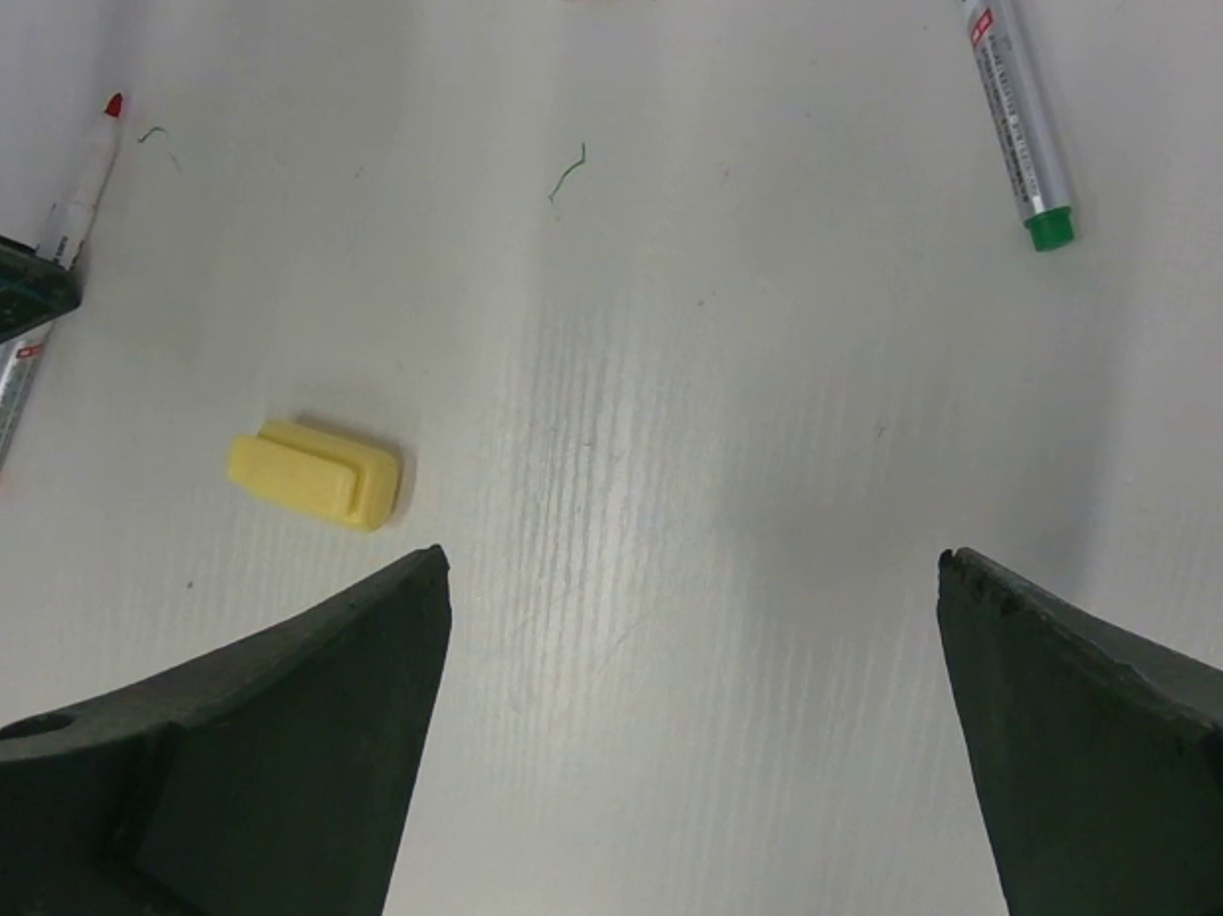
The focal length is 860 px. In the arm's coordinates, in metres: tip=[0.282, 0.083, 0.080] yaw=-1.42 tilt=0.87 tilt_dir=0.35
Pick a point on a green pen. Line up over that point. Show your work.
Green pen: pixel (1019, 110)
Where the gripper would land: (758, 523)
Offset right in the image ≈ 0.062 m
Offset up in the image ≈ 0.097 m
Image right, in the arm's axes = (cos(yaw), sin(yaw)) = (cos(-1.42), sin(-1.42)) = (0.150, -0.989)
Image up, in the arm's axes = (-sin(yaw), cos(yaw)) = (0.989, 0.150)
Move = offset right × image right + offset up × image up = 0.062 × (0.150, -0.989) + 0.097 × (0.989, 0.150) = (0.105, -0.047) m
Target = tip + move = (0.282, 0.083) + (0.105, -0.047) = (0.387, 0.036) m
Length of the move = √(0.105² + (-0.047)²) = 0.115 m
Lined up to begin with (within 0.02 m)? 0.115 ≥ 0.02, so no
